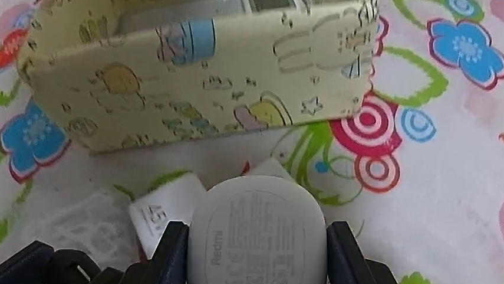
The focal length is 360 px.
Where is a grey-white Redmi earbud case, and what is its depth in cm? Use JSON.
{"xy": [257, 255], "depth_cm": 10.4}
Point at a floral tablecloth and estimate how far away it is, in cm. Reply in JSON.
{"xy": [467, 149], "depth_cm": 22.1}
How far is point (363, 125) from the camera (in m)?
0.239
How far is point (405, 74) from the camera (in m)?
0.258
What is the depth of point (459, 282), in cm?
17.7
